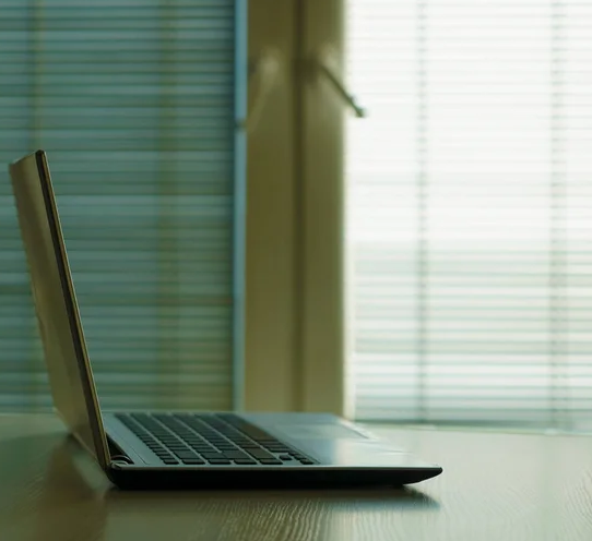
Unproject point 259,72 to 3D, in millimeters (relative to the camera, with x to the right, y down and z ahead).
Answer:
(-65, -353, 2097)

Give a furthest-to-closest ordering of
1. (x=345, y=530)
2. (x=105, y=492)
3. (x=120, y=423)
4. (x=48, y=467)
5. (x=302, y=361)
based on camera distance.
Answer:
1. (x=302, y=361)
2. (x=120, y=423)
3. (x=48, y=467)
4. (x=105, y=492)
5. (x=345, y=530)

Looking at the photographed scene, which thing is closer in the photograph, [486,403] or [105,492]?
[105,492]

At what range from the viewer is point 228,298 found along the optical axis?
7.08ft

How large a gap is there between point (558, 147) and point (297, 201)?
0.48 metres

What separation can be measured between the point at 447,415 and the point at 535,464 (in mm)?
1247

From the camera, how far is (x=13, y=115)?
2.19 m

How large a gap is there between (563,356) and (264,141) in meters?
0.67

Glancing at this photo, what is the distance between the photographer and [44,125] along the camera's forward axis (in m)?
2.18

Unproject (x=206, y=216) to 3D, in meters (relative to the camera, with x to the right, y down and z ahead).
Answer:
(-0.16, -0.10, 2.17)

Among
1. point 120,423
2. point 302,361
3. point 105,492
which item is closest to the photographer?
point 105,492

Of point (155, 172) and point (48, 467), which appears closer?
point (48, 467)

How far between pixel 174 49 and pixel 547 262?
0.79m

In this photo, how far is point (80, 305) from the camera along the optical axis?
2.18m

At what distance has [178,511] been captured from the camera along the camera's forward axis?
25.4 inches

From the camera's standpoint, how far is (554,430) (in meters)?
2.14

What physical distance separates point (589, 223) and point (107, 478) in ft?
5.05

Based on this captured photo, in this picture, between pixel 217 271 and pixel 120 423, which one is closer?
pixel 120 423

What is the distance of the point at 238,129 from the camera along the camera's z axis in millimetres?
2118

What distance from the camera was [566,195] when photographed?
213cm

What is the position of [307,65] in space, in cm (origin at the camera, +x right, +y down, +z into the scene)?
(2, -37, 211)

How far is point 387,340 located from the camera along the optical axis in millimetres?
2140

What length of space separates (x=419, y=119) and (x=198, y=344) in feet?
1.90
